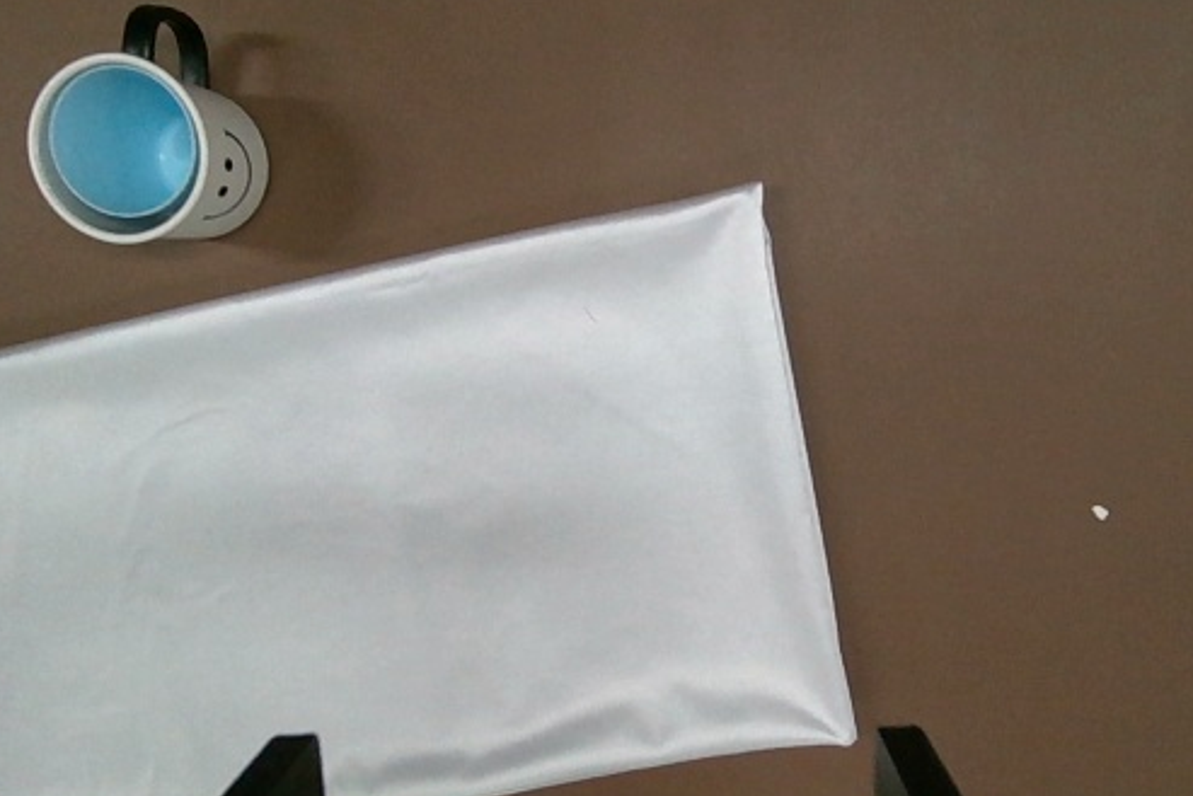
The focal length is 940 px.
The vertical direction in the picture that takes the mug to the long white cloth at x=460, y=514 is down.
If the robot picked up the long white cloth at x=460, y=514, it would carry it to the mug by moving it to the left in the frame.
